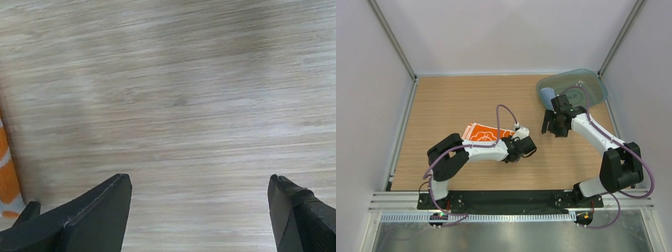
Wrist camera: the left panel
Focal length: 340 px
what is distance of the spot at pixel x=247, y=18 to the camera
Roughly 18.9 centimeters.
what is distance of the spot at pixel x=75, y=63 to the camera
Roughly 23.1 centimeters.
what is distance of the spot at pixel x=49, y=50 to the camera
Roughly 23.3 centimeters.
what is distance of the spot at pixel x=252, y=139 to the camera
Roughly 22.0 centimeters.
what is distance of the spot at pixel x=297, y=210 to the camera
Roughly 10.2 centimeters.
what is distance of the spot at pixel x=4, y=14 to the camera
Roughly 23.0 centimeters.
